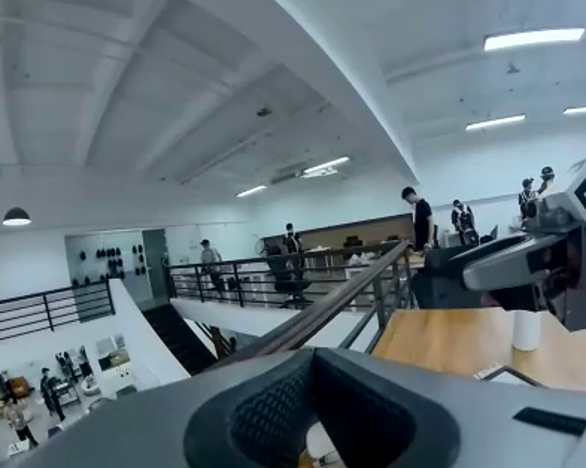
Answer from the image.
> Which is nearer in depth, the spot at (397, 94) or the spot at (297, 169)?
The closer one is the spot at (397, 94).
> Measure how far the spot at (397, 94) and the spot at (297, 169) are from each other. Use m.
Close to 3.76m.
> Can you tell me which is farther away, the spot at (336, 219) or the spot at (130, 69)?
Probably the spot at (336, 219).
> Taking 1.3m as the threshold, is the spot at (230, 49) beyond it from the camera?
yes
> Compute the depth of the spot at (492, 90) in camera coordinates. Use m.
About 3.23m.
